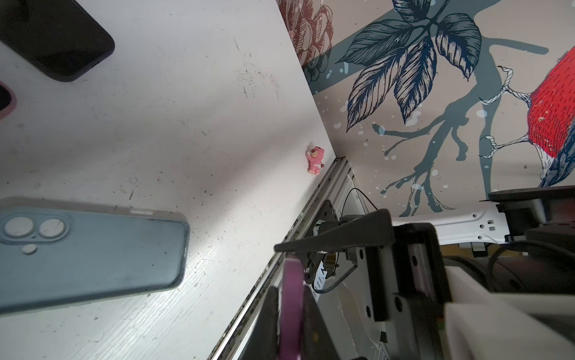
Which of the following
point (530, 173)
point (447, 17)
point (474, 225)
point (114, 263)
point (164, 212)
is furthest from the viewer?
point (530, 173)

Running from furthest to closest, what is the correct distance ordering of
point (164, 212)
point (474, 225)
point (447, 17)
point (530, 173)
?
point (530, 173), point (447, 17), point (474, 225), point (164, 212)

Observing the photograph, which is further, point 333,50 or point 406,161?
point 406,161

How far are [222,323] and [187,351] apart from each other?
0.048 metres

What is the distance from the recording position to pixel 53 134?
0.615ft

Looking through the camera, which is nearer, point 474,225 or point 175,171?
point 175,171

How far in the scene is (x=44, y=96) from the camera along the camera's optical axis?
0.186 metres

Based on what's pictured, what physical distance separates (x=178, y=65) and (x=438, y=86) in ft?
1.796

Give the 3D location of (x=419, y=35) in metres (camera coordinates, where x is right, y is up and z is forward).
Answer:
(0.296, 0.300, 0.456)

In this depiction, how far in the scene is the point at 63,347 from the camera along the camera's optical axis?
17.5 cm

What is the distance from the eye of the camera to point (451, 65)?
0.455 metres

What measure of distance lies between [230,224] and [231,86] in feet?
0.725

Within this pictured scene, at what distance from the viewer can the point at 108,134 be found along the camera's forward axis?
218mm

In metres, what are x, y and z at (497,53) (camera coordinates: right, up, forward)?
(0.422, 0.237, 0.411)

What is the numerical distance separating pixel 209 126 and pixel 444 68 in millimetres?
520

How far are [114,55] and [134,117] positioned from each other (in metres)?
0.067

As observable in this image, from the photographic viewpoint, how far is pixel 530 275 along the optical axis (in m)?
0.140

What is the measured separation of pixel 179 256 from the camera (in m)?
0.254

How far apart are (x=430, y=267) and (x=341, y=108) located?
1.865 ft

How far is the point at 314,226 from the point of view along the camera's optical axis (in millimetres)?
476

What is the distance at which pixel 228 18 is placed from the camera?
0.378 m

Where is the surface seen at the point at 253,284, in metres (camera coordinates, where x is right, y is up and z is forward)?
(-0.054, -0.157, 0.334)
